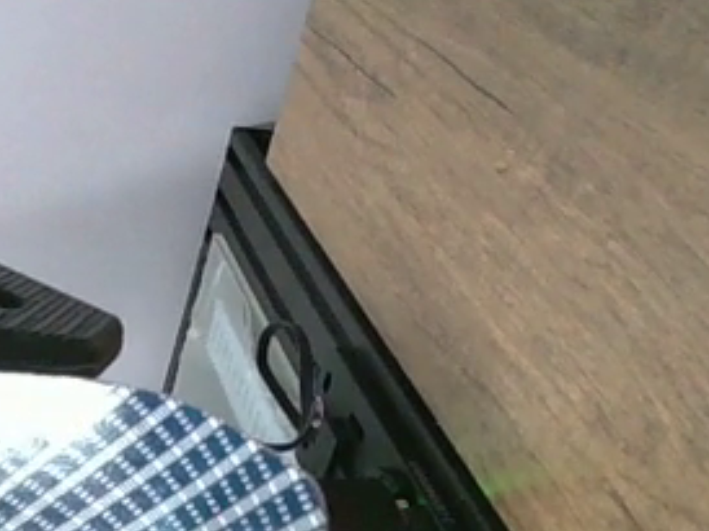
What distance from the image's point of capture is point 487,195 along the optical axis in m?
0.386

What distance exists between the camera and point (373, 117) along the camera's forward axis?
18.40 inches

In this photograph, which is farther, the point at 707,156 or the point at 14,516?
the point at 707,156

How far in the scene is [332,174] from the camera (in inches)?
19.77

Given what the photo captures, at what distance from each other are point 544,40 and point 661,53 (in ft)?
0.186

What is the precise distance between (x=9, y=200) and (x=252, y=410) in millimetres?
197

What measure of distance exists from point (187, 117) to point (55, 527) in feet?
1.721

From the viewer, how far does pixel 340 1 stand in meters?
0.503

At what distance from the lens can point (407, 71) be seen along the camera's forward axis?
17.46 inches

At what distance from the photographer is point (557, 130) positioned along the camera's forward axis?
0.353 metres

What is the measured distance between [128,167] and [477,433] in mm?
322

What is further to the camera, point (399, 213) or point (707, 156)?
point (399, 213)

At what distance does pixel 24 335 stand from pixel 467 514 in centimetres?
27.1

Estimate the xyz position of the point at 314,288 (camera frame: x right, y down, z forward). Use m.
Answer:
(-0.021, 0.012, 0.514)

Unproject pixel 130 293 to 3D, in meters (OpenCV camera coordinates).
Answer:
(-0.152, 0.019, 0.672)

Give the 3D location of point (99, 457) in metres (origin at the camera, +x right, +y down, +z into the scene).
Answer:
(-0.027, 0.020, 0.105)

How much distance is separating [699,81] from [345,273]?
21.9 centimetres

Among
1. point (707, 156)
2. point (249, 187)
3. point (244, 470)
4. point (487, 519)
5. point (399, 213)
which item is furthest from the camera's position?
point (249, 187)

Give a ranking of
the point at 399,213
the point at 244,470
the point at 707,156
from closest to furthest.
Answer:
the point at 244,470
the point at 707,156
the point at 399,213

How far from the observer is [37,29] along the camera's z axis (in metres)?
0.547

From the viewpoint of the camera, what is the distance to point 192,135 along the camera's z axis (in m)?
0.624

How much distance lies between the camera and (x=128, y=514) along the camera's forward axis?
4.06 inches

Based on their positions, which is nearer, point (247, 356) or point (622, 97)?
point (622, 97)
